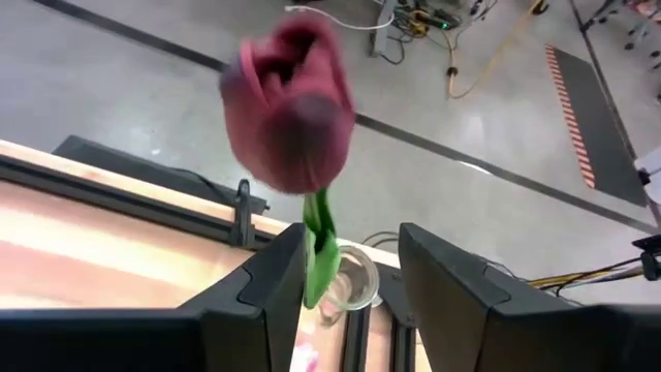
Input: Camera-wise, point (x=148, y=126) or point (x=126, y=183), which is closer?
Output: Looks like point (x=126, y=183).
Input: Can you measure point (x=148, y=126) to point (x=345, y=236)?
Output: Just about 0.89 m.
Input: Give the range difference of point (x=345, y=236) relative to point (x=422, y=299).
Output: It's 1.26 m farther away.
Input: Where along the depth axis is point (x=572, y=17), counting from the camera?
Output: About 3.21 m.
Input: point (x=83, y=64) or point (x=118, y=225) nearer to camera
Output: Should be point (x=118, y=225).
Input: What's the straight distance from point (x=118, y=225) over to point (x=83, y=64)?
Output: I get 1.41 m.
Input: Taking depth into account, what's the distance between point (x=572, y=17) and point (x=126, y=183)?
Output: Estimated: 4.17 m.
